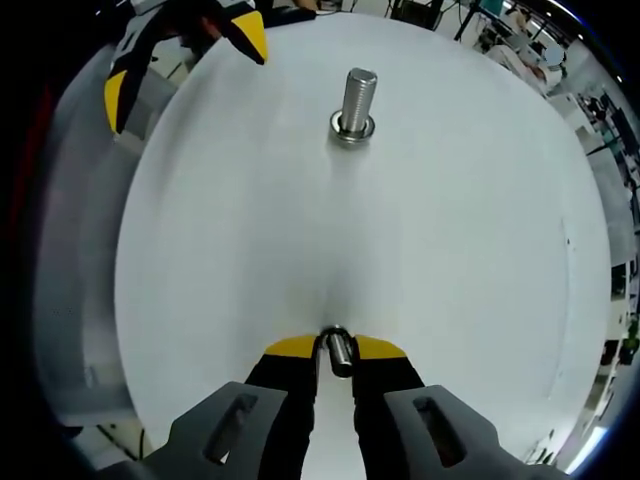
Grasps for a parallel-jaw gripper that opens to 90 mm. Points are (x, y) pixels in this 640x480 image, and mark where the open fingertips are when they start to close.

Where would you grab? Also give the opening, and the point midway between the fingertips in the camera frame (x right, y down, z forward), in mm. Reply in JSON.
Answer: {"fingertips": [[326, 104], [386, 108]], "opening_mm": 44, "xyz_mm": [21, -99, 128]}

